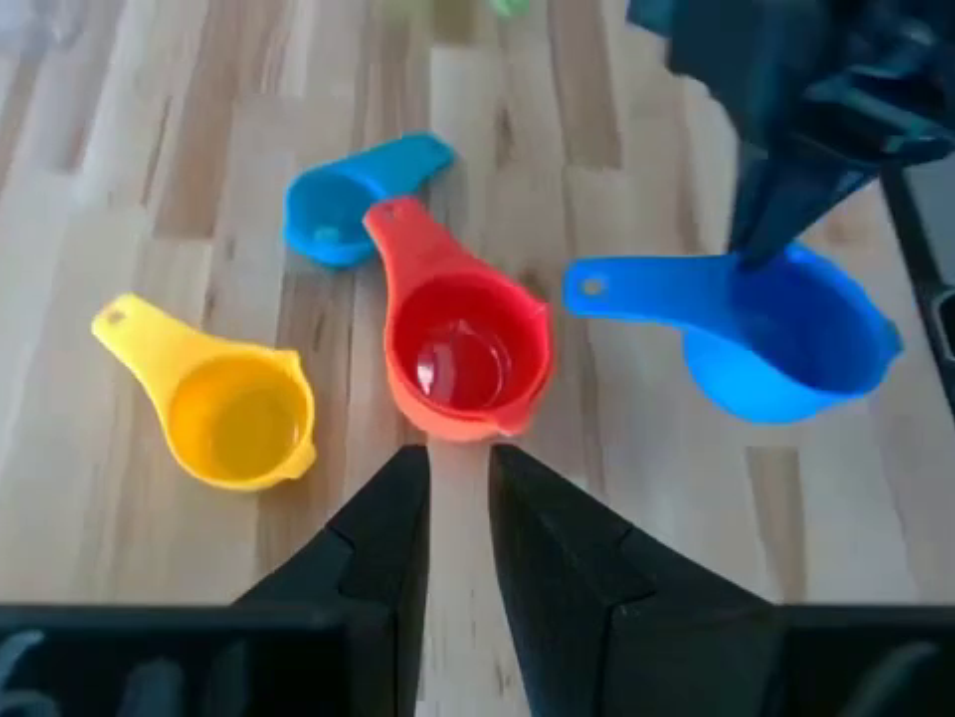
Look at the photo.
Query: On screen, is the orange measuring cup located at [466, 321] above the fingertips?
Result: yes
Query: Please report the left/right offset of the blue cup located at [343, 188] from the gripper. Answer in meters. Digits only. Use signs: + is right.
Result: -0.049
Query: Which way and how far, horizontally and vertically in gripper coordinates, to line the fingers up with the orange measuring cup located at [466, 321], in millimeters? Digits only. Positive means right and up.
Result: 23, -45
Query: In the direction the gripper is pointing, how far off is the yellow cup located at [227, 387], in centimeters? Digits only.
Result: 22.2
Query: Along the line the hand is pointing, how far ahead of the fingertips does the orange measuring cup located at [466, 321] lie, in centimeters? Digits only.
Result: 24.9
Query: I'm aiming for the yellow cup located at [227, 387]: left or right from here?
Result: left
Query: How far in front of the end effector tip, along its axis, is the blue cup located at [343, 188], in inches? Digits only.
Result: 12.0
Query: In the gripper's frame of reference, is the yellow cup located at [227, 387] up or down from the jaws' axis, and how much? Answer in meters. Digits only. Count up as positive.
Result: -0.073
